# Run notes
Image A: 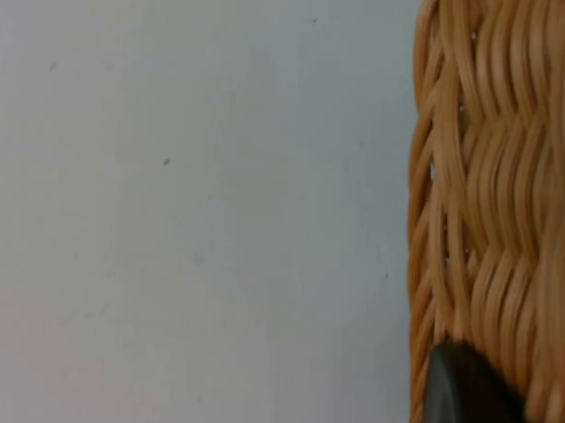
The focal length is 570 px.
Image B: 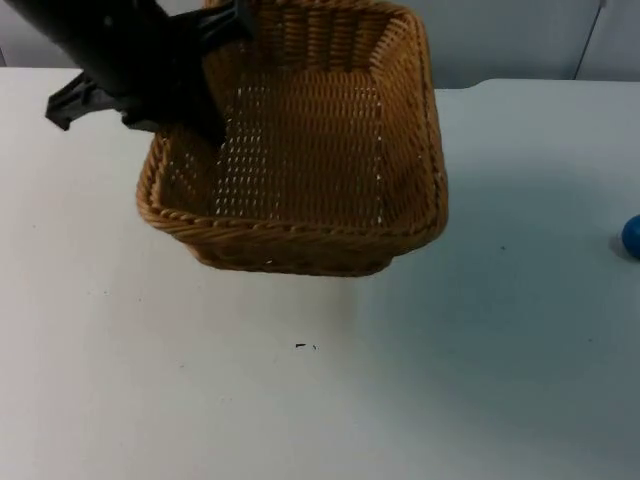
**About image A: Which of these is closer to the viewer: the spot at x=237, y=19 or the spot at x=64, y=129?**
the spot at x=64, y=129

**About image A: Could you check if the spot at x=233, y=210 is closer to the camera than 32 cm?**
yep

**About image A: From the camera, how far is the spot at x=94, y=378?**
about 21.1 cm

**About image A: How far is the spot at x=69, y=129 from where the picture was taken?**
about 20.7 cm

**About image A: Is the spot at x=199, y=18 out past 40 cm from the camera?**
nope

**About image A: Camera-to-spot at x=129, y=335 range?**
about 21.6 cm

